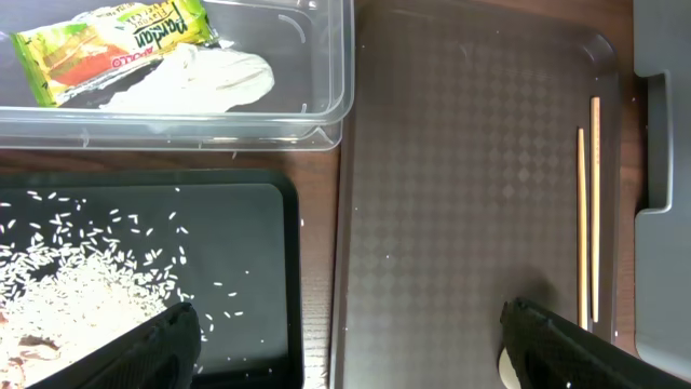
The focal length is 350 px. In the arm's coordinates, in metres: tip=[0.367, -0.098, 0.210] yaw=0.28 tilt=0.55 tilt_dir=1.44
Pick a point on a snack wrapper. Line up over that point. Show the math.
Snack wrapper: pixel (87, 49)
Going straight down, the gripper lands at: (287, 244)
Offset right in the image ≈ -0.150 m
Offset up in the image ≈ 0.147 m
Image right, in the arm's axes = (cos(yaw), sin(yaw)) = (cos(0.28), sin(0.28)) = (0.961, 0.276)
Image up, in the arm's axes = (-sin(yaw), cos(yaw)) = (-0.276, 0.961)
Move = offset right × image right + offset up × image up = -0.150 × (0.961, 0.276) + 0.147 × (-0.276, 0.961) = (-0.185, 0.100) m
Target = tip + move = (0.367, -0.098) + (-0.185, 0.100) = (0.182, 0.002) m
Distance to move = √((-0.185)² + 0.100²) = 0.210 m
Lined up to begin with (within 0.02 m)? 0.210 ≥ 0.02, so no
